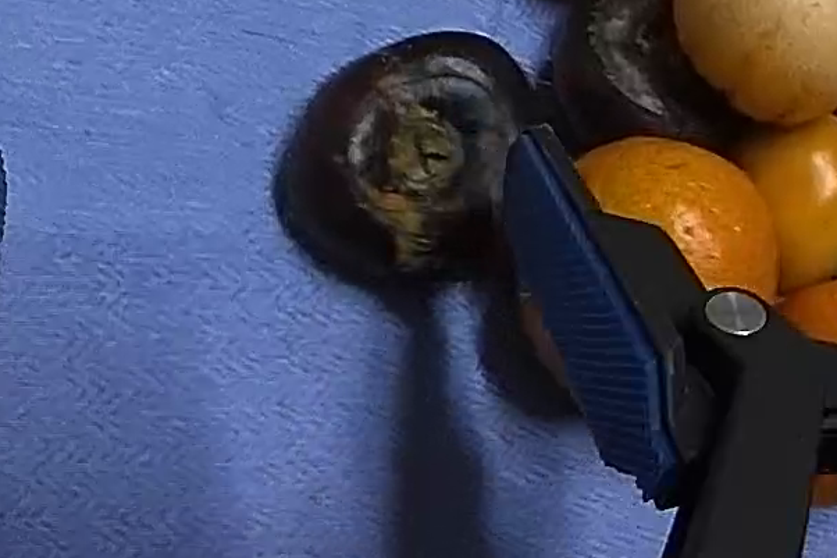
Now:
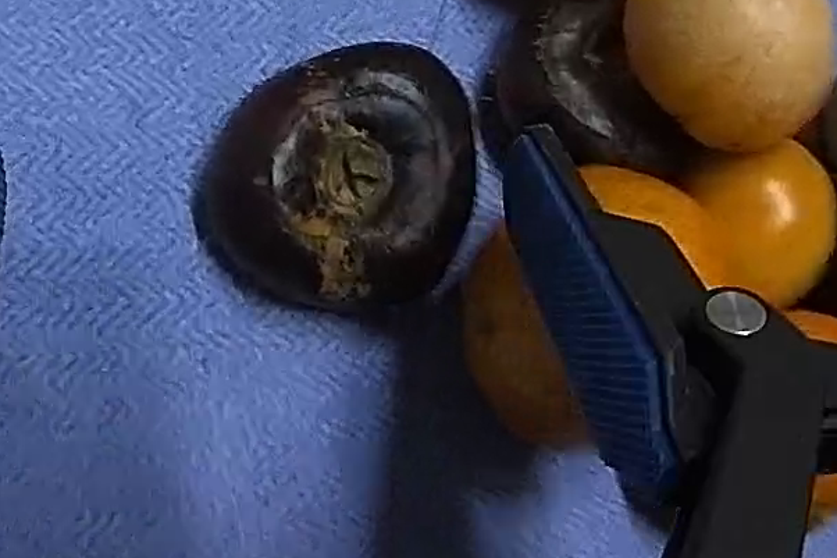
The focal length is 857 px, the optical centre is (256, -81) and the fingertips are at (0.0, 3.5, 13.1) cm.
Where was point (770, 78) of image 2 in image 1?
[810, 48]
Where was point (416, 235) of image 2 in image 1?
[487, 207]
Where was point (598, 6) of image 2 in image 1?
out of view
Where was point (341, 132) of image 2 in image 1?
[413, 114]
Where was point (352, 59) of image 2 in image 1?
[422, 46]
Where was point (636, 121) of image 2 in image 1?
[685, 101]
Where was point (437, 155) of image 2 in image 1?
[503, 132]
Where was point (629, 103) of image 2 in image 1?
[679, 84]
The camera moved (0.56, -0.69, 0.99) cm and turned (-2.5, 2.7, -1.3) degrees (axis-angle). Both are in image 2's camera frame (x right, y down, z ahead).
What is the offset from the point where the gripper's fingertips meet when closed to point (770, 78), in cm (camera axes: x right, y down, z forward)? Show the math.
Same point in image 1: (810, 48)
Lens distortion: large, but it has little effect on this depth
With the camera's turn undone = (810, 48) rotated by (2.5, -2.7, 1.3) degrees = (749, 19)
Disparity in y = 19 - 78 = -59 px
Pixels from centre = 19 - (-81) = 100 px
Depth = (focal length * move down - pixels from centre * move ahead) / disparity = (857 * (-0.69) - 100 * 0.99) / (-59) = (-591.33 - 99) / (-59) = -690.33 / (-59) = 11.7 cm
Right of the camera ~ 8.2 cm
Down from the camera ~ 2.5 cm
From the fingertips = (right, down, depth) - fingertips = (8.2, 2.5, 11.7) - (0.0, 3.5, 13.1) = (8.2, -1.0, -1.4) cm
Between the fingers? no
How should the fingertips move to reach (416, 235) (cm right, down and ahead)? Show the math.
Same point in image 1: (487, 207)
Lens distortion: large, but it has little effect on this depth
With the camera's turn undone = (487, 207) rotated by (2.5, -2.7, 1.3) degrees = (435, 168)
Disparity in y = 168 - 235 = -67 px
Pixels from centre = 168 - (-81) = 249 px
Depth = (focal length * move down - pixels from centre * move ahead) / disparity = (857 * (-0.69) - 249 * 0.99) / (-67) = (-591.33 - 246.51) / (-67) = -837.84 / (-67) = 12.5 cm
Right of the camera ~ 2.5 cm
Down from the camera ~ 4.9 cm
From the fingertips = (right, down, depth) - fingertips = (2.5, 4.9, 12.5) - (0.0, 3.5, 13.1) = (2.5, 1.4, -0.6) cm
Between the fingers? maybe
